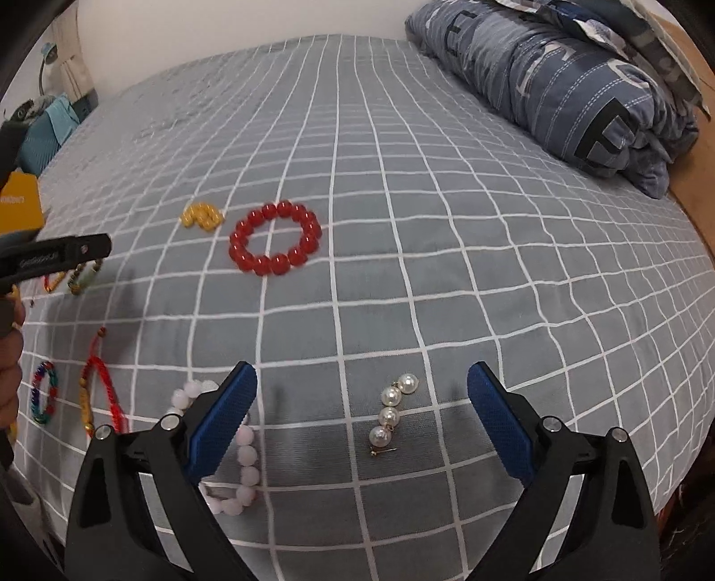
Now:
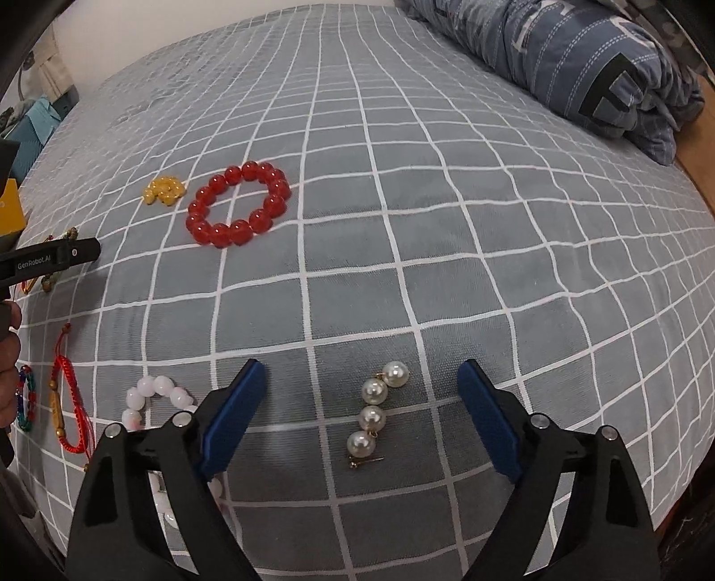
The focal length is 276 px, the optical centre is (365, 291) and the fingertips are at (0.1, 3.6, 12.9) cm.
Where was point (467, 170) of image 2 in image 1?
[469, 219]
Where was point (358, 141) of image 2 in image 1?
[378, 189]
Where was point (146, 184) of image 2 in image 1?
[182, 207]
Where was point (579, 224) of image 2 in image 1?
[563, 264]
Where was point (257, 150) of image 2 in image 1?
[289, 189]
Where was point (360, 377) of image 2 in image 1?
[380, 385]
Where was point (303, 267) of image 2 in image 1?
[335, 298]
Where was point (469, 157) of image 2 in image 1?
[471, 206]
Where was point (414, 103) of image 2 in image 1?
[425, 151]
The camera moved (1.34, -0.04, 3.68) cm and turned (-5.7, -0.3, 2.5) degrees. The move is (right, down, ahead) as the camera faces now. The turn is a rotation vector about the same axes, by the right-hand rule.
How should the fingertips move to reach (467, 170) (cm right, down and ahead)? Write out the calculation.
Same point in image 1: (469, 219)
Lens distortion: too large to triangulate
Depth ≈ 17.5 cm
Right of the camera ≈ 7.4 cm
Down from the camera ≈ -8.7 cm
From the fingertips = (right, down, depth) - fingertips = (7.4, -8.7, 17.5) - (0.1, 3.6, 12.9) = (7.3, -12.3, 4.6) cm
Is that point where the fingertips would close? no
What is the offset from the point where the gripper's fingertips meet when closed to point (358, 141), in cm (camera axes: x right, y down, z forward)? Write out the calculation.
Same point in image 1: (378, 189)
Lens distortion: significant, but it mostly cancels in the depth
With the camera's turn undone = (378, 189) rotated by (5.7, 0.3, -2.5) degrees = (375, 156)
Shift in x = 375 - 358 = 17 px
Pixels from centre = 375 - 365 = 10 px
Depth = (focal length × move right - pixels from centre × move ahead) / shift = (276 × 1.34 - 10 × 3.68) / 17 = (369.84 - 36.8) / 17 = 333.04 / 17 = 19.6 cm
Right of the camera ≈ -0.5 cm
Down from the camera ≈ -11.9 cm
From the fingertips = (right, down, depth) - fingertips = (-0.5, -11.9, 19.6) - (0.1, 3.6, 12.9) = (-0.6, -15.5, 6.7) cm
Is that point where the fingertips would close? no
